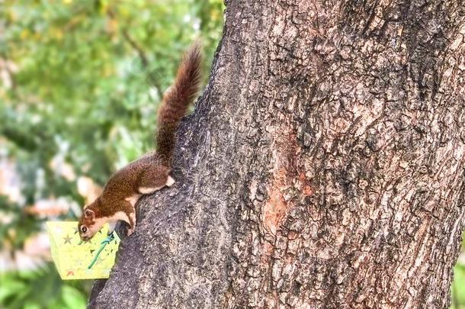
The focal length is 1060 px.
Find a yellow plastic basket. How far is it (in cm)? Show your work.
Position in the image: (80, 252)
Edges: (49, 236), (112, 265)
Apparent span = √((112 − 49)² + (265 − 236)²) = 69 px
Actual span ≈ 11.5 cm
Distance from the camera = focal length × actual span ÷ apparent span = 1060 × 11.5 ÷ 69 = 176.7 cm
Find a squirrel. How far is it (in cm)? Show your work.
Position in the image: (148, 163)
Edges: (88, 239), (200, 47)
Apparent span = √((200 − 88)² + (239 − 47)²) = 222 px
Actual span ≈ 37.9 cm
Distance from the camera = focal length × actual span ÷ apparent span = 1060 × 37.9 ÷ 222 = 181.0 cm
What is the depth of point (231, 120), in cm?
160.7
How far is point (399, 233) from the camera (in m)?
1.54
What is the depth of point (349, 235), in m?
1.53
